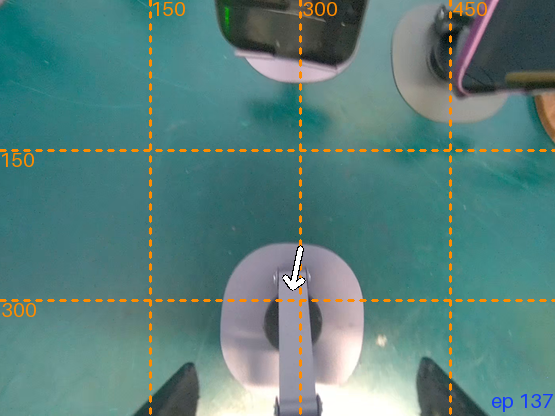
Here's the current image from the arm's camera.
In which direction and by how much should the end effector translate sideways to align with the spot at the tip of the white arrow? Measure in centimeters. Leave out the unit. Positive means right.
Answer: -0.5
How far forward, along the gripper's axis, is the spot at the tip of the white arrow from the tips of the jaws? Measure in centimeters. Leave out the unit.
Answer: 5.2
